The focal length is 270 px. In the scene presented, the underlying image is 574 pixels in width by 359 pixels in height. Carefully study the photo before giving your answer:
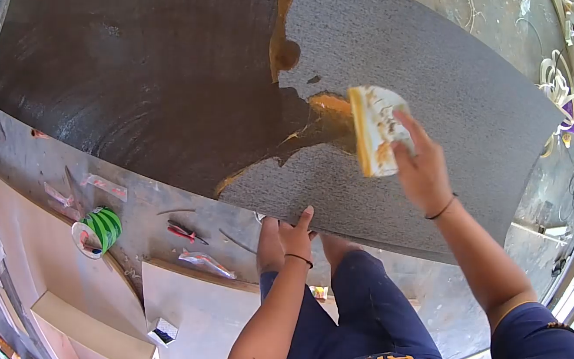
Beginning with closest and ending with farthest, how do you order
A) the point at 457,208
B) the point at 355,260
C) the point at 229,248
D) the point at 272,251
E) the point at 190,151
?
the point at 457,208 → the point at 190,151 → the point at 355,260 → the point at 272,251 → the point at 229,248

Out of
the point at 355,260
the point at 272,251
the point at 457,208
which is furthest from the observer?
the point at 272,251

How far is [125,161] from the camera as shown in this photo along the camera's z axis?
1.619ft

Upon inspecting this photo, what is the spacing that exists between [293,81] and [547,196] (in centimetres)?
204.1

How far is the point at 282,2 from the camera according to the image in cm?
41.2

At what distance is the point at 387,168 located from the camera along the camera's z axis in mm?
404

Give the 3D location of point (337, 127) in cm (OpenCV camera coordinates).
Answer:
(9.9, -10.2, 51.9)

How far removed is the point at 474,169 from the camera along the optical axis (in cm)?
57.2

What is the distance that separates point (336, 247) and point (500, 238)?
541 millimetres

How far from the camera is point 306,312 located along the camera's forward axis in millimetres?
578

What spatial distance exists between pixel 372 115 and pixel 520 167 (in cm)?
59.8

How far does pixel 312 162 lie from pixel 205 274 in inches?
35.62

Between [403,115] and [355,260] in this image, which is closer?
[403,115]

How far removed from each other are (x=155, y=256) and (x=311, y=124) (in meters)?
1.06

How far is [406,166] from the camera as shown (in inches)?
13.36

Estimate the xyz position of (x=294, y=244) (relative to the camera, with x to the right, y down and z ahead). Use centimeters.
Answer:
(1.4, 12.7, 51.7)

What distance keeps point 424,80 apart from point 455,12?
2.761ft

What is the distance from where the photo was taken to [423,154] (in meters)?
0.32

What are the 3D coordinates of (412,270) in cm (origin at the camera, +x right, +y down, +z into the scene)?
(66.3, 50.7, 127.6)

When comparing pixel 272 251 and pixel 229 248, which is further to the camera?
pixel 229 248

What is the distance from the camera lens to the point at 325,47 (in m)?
0.46

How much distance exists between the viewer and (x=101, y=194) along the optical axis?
3.454 feet
